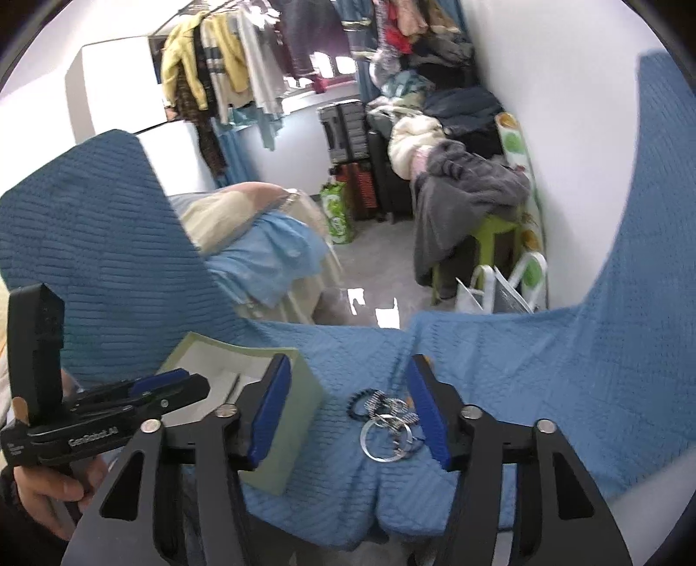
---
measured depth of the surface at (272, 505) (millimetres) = 254
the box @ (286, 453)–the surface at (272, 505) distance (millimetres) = 85
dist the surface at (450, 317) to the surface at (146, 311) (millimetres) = 529
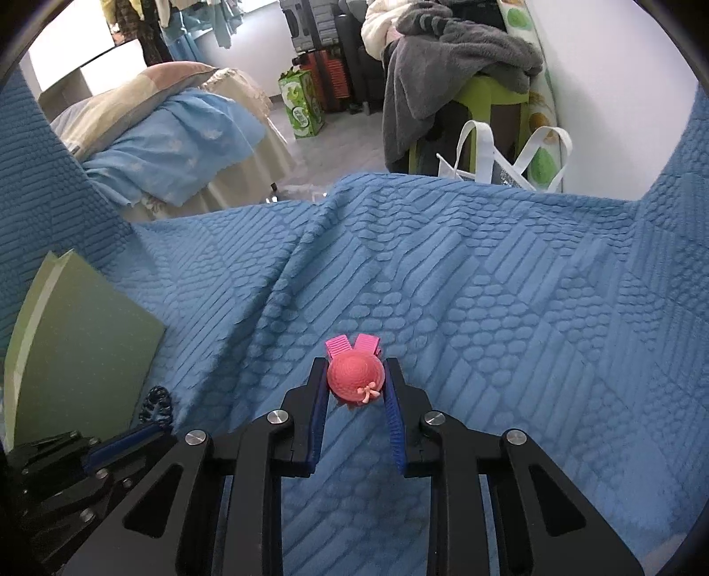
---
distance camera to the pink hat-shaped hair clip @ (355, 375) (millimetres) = 109
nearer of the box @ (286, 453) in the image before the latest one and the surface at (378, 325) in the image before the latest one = box @ (286, 453) in the image before the latest one
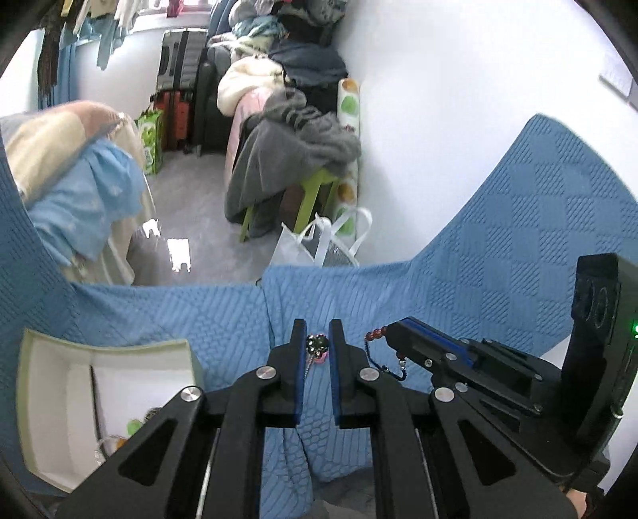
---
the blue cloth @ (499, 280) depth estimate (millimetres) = 374
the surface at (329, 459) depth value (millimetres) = 250
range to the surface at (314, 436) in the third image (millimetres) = 266
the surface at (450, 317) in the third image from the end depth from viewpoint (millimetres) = 447
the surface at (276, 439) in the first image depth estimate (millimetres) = 263
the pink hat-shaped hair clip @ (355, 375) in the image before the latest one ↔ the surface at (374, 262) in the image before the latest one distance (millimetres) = 99
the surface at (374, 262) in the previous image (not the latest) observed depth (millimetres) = 189
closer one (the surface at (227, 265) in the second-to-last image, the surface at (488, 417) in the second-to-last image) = surface at (488, 417) in the second-to-last image
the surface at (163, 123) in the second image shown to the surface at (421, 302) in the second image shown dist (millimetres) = 575
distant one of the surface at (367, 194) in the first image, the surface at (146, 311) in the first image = surface at (367, 194) in the first image
